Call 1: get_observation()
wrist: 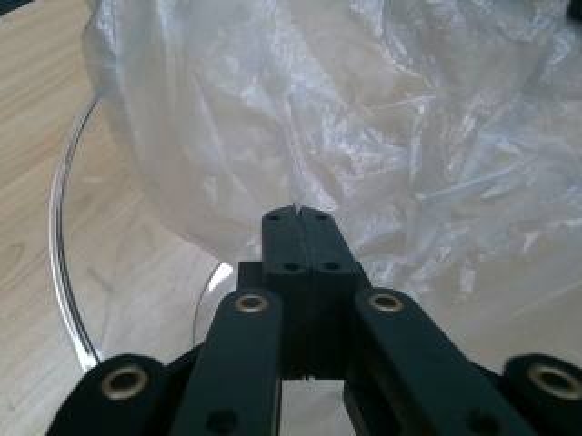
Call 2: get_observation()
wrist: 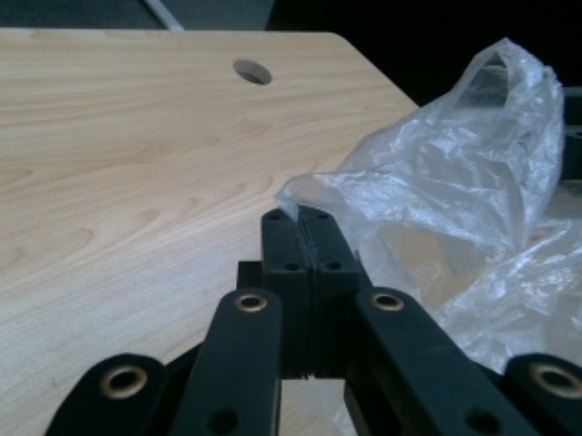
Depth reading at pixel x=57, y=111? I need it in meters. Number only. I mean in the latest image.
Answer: 0.303
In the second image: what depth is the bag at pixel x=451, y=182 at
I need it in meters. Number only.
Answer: 0.168
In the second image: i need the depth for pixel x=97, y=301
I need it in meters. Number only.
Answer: 0.228
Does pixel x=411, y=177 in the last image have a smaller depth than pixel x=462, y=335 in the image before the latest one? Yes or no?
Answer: Yes
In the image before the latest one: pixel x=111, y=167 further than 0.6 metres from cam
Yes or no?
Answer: No
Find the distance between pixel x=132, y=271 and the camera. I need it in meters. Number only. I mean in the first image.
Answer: 0.240
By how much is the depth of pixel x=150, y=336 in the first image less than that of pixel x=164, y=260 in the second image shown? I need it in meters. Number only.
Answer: 0.043
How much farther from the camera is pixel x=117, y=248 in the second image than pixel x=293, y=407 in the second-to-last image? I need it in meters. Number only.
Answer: 0.043
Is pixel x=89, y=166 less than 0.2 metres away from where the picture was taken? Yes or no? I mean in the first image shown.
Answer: No
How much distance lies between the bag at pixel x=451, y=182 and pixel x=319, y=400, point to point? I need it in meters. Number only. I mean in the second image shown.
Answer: 0.163
